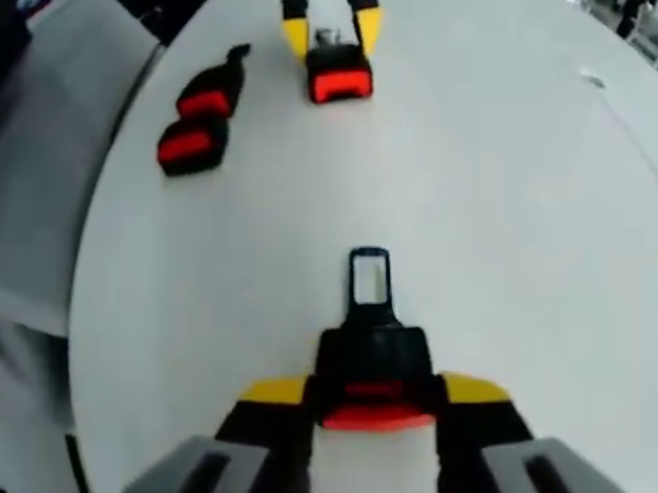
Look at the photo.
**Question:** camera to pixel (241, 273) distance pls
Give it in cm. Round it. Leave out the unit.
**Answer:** 17

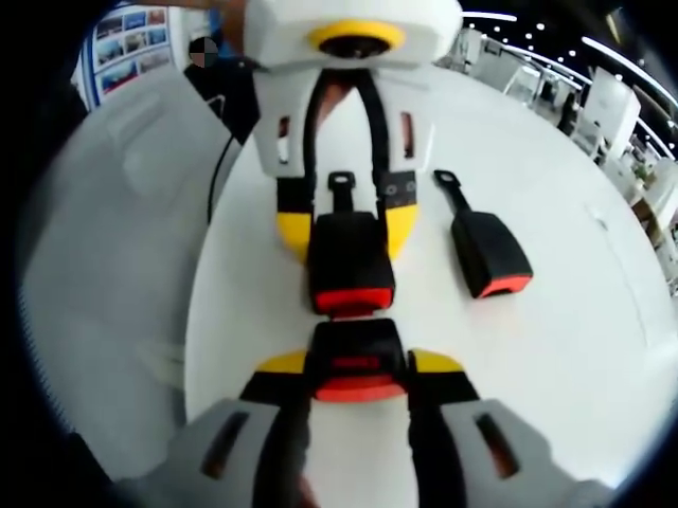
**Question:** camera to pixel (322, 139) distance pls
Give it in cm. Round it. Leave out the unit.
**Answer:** 28

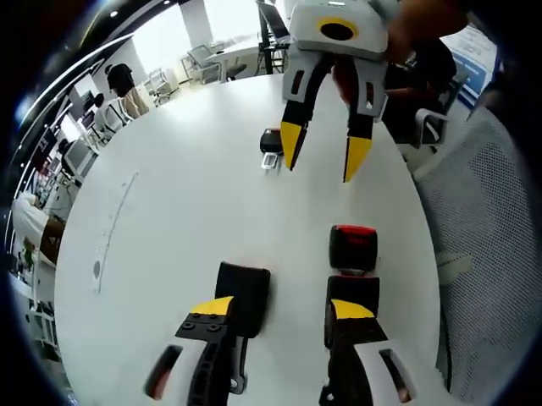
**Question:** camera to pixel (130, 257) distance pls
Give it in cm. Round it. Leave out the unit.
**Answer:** 22

